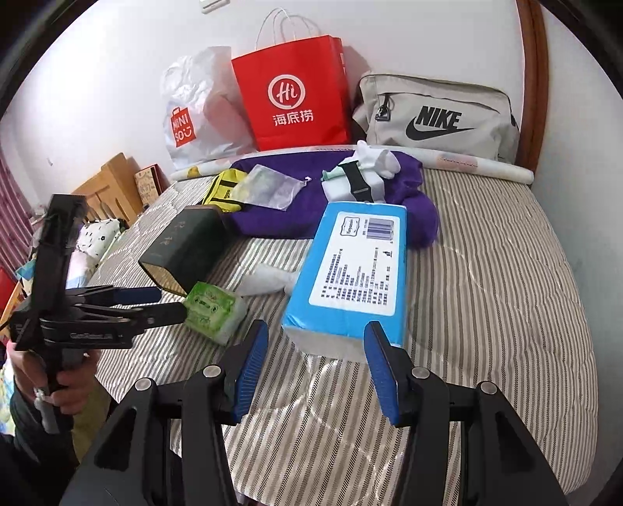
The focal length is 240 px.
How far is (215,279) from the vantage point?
0.296m

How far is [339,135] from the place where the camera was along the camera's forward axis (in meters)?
0.474

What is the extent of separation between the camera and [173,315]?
0.568ft

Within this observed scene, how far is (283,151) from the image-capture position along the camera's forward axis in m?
0.456

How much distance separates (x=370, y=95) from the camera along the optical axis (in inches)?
15.74

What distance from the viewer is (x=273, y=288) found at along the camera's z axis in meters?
0.262

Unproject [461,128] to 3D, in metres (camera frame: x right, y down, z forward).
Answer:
(0.279, -0.261, 0.342)

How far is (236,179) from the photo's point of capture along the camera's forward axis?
15.72 inches

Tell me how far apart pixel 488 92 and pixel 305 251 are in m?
0.494

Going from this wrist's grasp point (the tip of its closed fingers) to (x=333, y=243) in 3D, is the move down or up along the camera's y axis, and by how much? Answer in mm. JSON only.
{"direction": "up", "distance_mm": 56}

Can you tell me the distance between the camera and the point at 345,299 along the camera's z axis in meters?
0.175

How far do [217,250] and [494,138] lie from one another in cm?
54.6

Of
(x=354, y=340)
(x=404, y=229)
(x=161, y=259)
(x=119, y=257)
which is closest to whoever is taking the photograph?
(x=354, y=340)

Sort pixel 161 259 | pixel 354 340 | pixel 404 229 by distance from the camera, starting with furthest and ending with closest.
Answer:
1. pixel 161 259
2. pixel 404 229
3. pixel 354 340

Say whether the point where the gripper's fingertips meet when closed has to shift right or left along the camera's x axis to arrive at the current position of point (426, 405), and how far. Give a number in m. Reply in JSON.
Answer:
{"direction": "right", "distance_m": 0.033}

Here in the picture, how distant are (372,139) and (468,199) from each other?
0.764ft

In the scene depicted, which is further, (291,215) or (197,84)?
(197,84)

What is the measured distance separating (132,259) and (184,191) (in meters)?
0.231

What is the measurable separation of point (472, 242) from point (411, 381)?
0.893 ft

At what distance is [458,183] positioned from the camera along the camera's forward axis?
1.197ft

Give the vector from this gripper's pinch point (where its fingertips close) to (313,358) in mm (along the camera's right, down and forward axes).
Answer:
(-4, 49, 79)

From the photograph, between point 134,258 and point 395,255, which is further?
point 134,258

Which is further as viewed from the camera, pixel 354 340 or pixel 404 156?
pixel 404 156

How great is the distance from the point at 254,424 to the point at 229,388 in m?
0.144

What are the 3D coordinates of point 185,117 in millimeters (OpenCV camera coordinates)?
(-316, -356, 435)

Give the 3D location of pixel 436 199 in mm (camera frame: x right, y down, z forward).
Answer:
(191, -103, 338)

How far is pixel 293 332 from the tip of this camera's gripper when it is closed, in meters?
0.053
